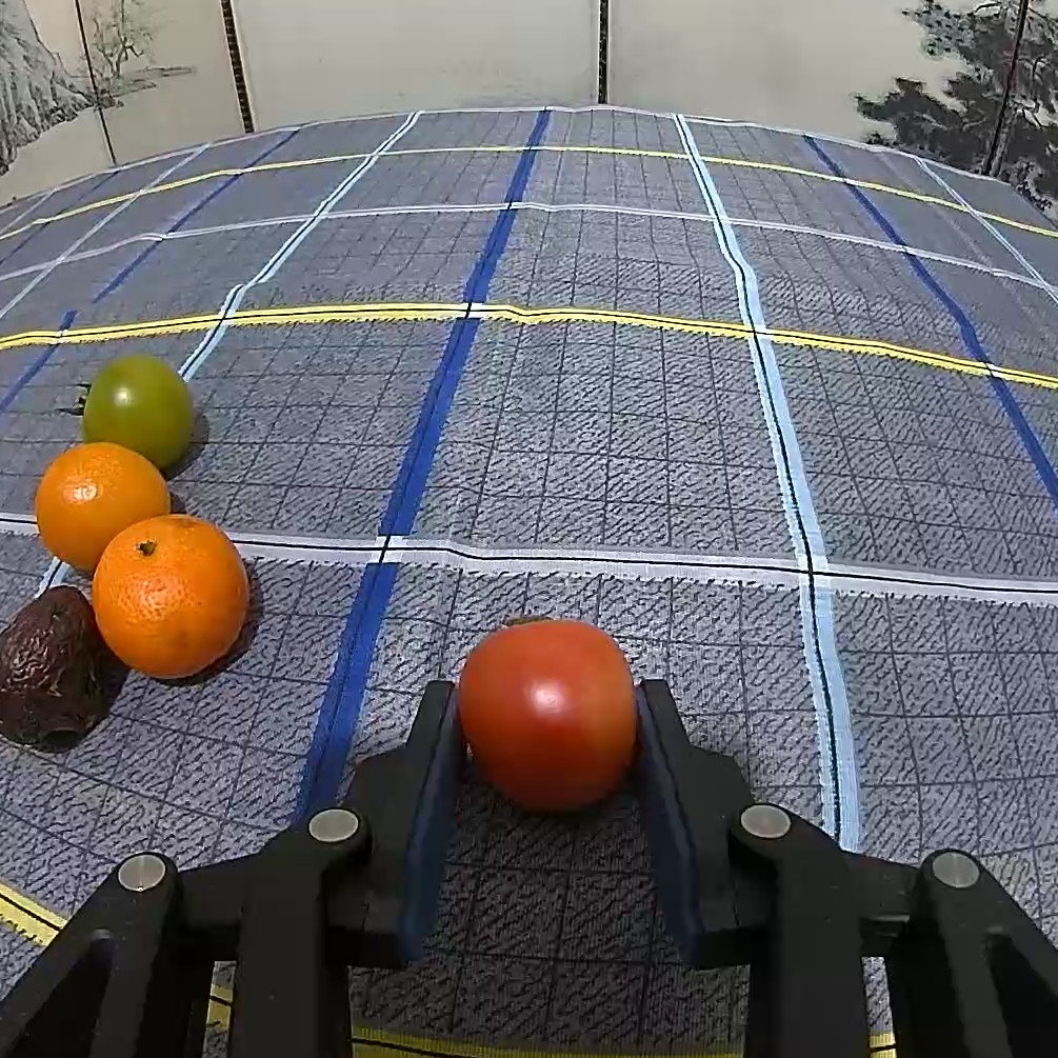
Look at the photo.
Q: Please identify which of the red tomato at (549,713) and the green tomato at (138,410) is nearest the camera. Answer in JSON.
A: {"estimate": "red tomato"}
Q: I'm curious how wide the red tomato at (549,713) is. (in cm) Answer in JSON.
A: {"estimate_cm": 2.9}
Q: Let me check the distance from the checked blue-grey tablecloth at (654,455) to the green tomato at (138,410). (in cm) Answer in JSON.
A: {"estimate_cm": 14.8}
